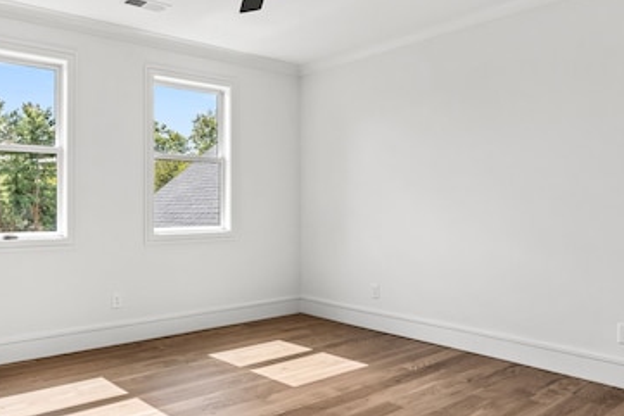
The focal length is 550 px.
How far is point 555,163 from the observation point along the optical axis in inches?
159

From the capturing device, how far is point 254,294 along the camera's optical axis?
554 cm

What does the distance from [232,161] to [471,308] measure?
2533 mm

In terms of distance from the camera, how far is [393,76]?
200 inches

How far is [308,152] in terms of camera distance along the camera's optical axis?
586 cm

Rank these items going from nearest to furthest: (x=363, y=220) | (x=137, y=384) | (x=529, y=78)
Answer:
(x=137, y=384)
(x=529, y=78)
(x=363, y=220)

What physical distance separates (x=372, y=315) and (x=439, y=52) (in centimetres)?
240

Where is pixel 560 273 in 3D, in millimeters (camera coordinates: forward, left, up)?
(4000, -1698, -455)

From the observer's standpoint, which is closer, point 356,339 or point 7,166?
point 7,166

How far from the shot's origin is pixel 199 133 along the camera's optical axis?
206 inches

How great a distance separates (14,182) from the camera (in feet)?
13.1

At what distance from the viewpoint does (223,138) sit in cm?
538

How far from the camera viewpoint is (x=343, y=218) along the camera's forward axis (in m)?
5.51

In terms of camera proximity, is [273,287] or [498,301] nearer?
[498,301]

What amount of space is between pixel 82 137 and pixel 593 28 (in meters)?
3.76

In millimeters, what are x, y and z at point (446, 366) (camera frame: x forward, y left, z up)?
(4099, -957, -1150)

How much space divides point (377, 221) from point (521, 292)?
4.74 feet

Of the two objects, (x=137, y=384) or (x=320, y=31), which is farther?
(x=320, y=31)

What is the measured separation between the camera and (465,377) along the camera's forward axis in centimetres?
387

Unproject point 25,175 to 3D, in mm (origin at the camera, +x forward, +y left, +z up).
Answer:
(4051, 2216, 253)

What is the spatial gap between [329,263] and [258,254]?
73cm

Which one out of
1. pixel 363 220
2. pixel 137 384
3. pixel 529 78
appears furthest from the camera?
pixel 363 220

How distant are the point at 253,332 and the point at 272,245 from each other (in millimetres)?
1008
